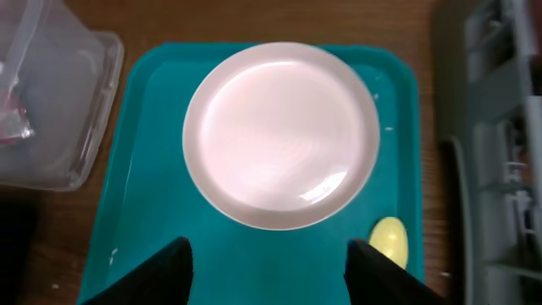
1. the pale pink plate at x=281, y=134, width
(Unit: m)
0.19 m
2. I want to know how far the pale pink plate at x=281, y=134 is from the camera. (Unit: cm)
28 cm
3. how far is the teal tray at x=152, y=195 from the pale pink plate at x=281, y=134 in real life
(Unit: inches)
6 in
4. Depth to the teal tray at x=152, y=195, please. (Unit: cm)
28 cm
